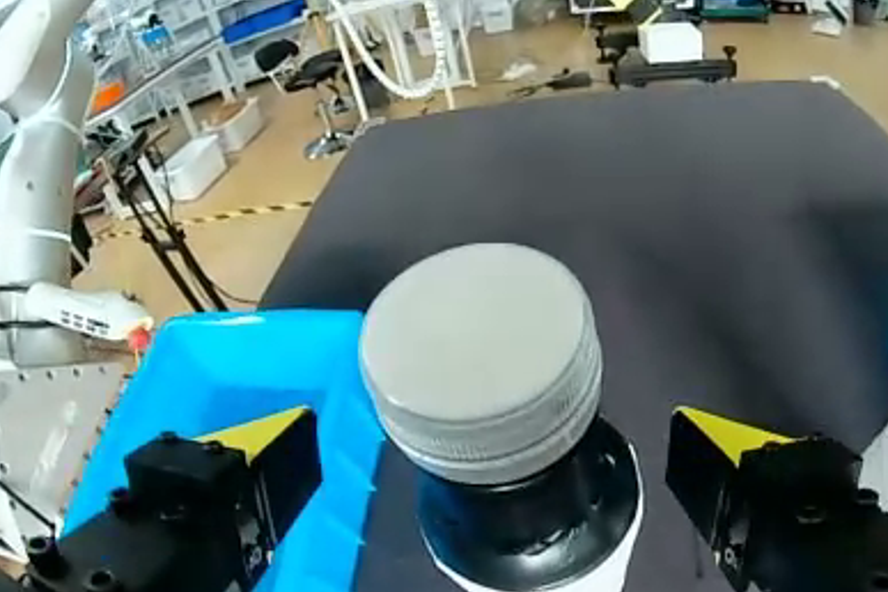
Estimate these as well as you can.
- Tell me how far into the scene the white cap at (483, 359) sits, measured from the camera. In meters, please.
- 0.070 meters.
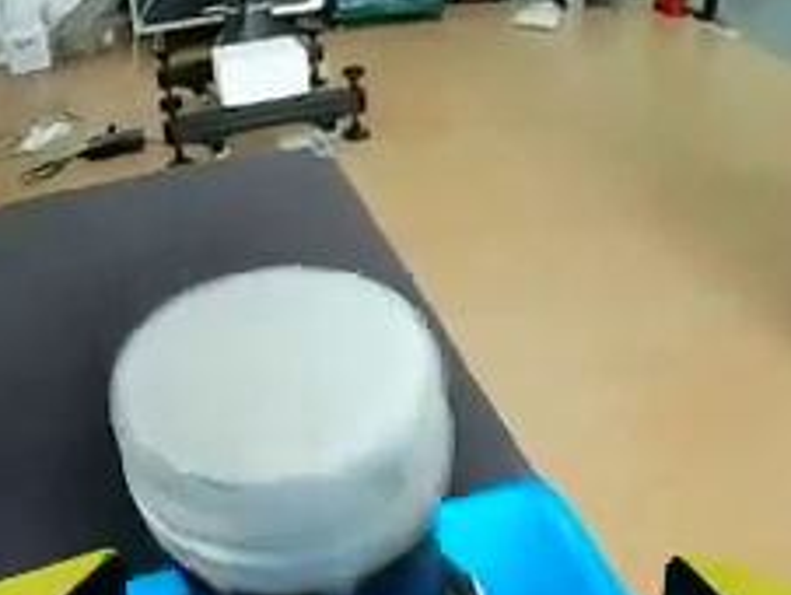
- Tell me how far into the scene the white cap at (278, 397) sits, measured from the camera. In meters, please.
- 0.082 meters.
